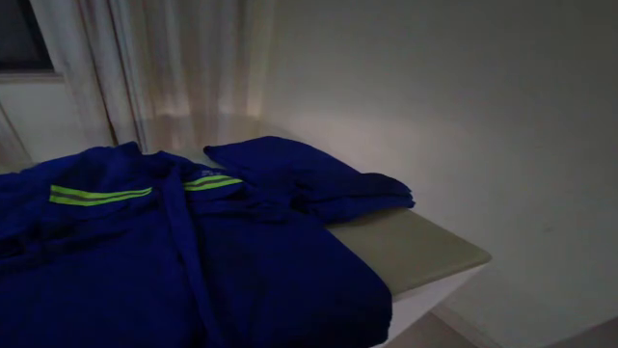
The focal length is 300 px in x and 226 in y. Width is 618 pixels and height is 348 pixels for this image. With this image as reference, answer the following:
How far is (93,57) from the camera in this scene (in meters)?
1.154

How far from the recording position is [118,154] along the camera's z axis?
644 millimetres

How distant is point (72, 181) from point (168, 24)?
3.712ft

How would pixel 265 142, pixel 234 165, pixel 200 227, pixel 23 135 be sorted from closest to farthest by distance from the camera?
1. pixel 200 227
2. pixel 234 165
3. pixel 265 142
4. pixel 23 135

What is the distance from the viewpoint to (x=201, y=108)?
62.22 inches

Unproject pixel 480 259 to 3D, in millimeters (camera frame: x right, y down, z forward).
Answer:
(307, 213, 621)

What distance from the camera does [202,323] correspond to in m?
0.328

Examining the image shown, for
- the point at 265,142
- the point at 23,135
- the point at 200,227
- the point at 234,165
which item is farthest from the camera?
the point at 23,135

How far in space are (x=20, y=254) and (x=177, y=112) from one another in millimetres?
1279

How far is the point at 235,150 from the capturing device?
903 millimetres

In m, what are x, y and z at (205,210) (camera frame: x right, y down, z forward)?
(-0.209, 0.096, 0.577)

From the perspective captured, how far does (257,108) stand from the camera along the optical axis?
1.814 m

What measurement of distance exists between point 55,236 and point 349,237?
53.3 cm

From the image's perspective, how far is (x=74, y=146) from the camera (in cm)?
125.9

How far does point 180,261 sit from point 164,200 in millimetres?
207

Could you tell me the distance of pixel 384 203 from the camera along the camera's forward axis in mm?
744

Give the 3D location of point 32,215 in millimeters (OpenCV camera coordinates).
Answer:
(-494, 90, 432)

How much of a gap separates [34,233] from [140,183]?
258mm

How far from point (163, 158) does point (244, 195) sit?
270 mm

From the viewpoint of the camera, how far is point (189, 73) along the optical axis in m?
1.455

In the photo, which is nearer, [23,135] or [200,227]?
[200,227]
